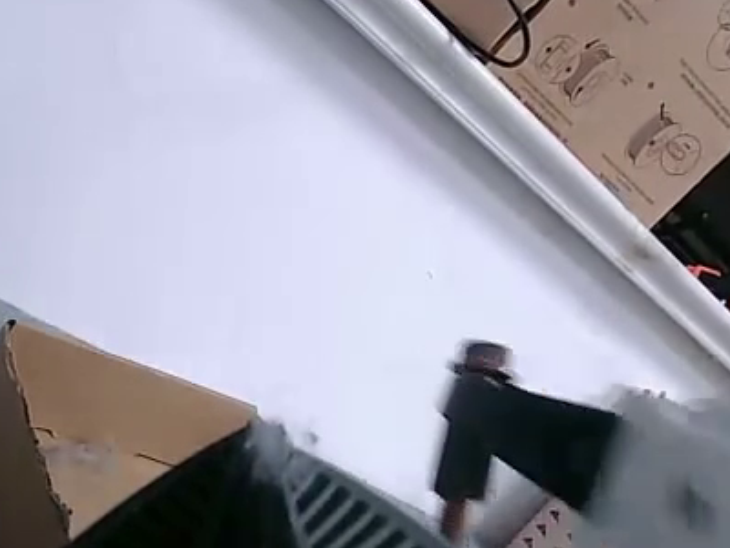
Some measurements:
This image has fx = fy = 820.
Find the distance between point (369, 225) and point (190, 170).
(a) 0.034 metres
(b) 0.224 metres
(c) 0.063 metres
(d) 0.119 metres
(d) 0.119 metres
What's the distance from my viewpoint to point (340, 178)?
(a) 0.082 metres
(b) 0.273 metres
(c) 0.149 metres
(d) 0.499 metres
(d) 0.499 metres
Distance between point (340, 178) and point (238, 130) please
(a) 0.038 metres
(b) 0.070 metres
(b) 0.070 metres
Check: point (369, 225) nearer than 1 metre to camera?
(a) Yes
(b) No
(a) Yes
